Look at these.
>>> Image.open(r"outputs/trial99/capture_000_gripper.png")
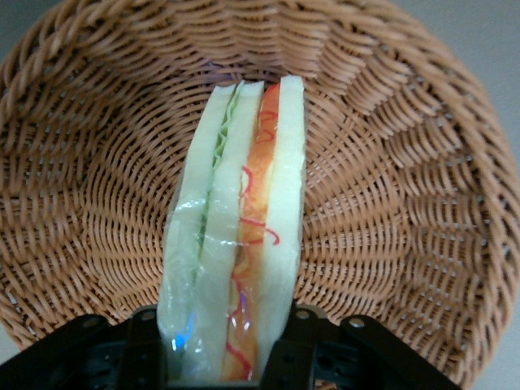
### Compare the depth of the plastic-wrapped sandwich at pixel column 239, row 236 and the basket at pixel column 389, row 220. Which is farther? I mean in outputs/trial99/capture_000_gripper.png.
The basket.

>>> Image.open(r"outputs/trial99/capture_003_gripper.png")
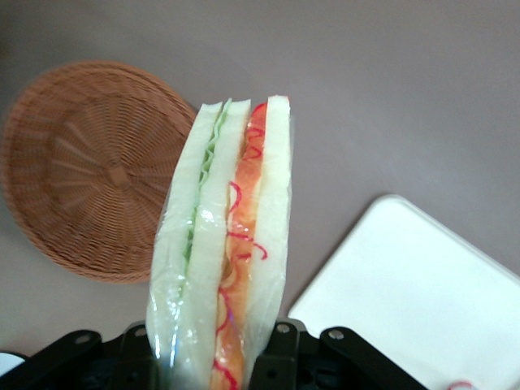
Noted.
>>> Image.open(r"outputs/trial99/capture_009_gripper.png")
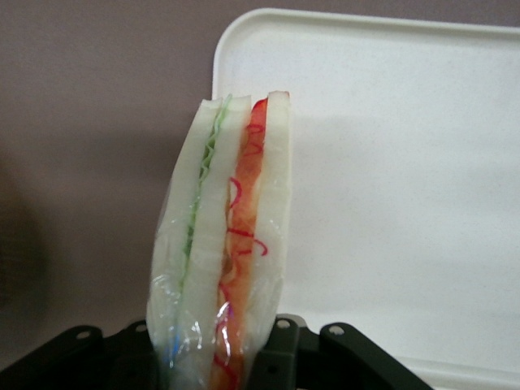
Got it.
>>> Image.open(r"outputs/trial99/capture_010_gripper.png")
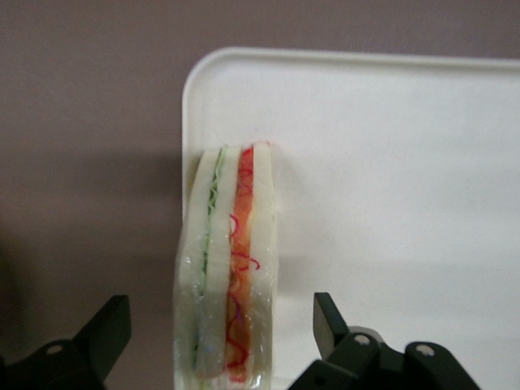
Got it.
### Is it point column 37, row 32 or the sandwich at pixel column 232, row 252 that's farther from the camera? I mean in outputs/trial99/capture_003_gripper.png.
Point column 37, row 32.

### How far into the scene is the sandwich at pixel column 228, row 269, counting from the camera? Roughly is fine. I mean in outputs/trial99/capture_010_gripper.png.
About 0.15m.

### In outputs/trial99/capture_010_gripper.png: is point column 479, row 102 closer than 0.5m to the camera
Yes.

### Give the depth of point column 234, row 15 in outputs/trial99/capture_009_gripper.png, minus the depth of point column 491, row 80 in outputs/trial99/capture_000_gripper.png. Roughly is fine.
0.03m.

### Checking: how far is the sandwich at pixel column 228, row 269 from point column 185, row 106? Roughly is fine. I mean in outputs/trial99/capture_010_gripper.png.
About 0.12m.

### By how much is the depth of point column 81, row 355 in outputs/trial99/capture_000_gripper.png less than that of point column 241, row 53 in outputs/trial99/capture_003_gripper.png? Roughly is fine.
0.31m.

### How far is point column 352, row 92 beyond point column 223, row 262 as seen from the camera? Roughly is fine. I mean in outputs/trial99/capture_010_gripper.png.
About 0.06m.

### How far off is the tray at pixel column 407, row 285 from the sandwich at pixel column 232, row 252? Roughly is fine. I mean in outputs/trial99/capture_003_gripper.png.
About 0.43m.

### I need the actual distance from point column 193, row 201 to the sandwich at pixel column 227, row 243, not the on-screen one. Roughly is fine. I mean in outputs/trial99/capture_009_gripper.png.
About 0.02m.

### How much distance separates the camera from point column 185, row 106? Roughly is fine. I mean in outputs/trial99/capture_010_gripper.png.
About 0.21m.

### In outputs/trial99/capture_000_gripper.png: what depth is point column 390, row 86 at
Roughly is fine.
About 0.15m.

